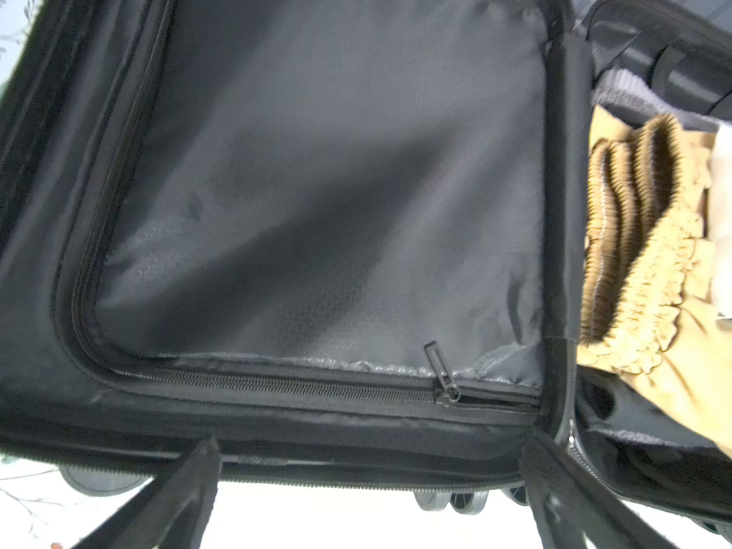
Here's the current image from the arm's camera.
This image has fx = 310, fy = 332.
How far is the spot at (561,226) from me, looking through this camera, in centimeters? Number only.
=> 20.1
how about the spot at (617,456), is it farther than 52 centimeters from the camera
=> No
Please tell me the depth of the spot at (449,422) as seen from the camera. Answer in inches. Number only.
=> 7.0
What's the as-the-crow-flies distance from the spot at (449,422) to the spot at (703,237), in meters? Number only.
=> 0.229
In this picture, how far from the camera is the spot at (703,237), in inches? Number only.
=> 8.7
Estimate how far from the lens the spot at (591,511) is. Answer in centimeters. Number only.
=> 6.5
